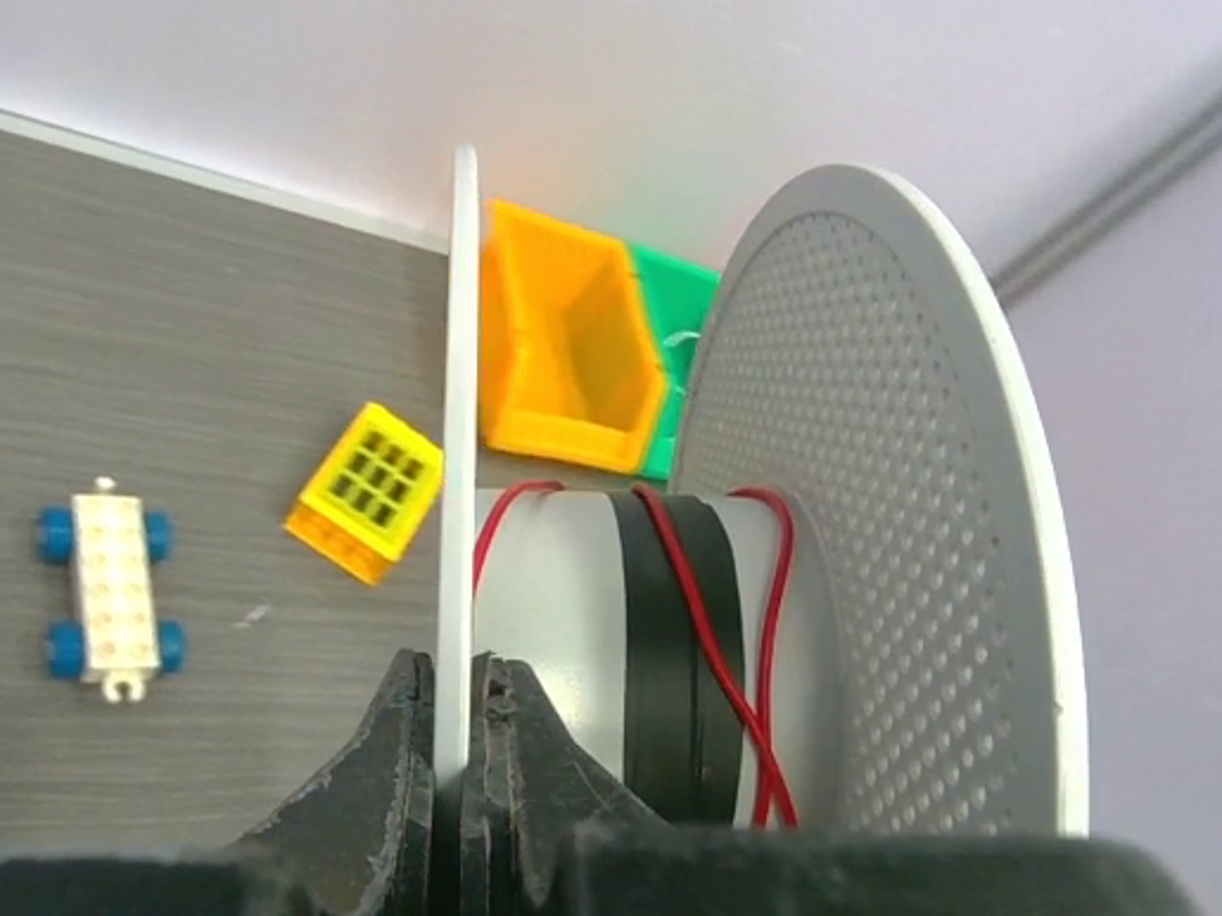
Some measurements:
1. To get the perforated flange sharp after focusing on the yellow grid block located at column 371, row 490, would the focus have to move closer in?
Yes
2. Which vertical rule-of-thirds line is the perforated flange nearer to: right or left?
Right
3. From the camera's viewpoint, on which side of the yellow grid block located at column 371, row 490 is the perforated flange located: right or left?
Right
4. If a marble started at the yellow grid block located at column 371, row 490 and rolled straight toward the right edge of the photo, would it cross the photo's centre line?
Yes
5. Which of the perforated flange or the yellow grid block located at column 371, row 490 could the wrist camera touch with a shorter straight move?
The perforated flange
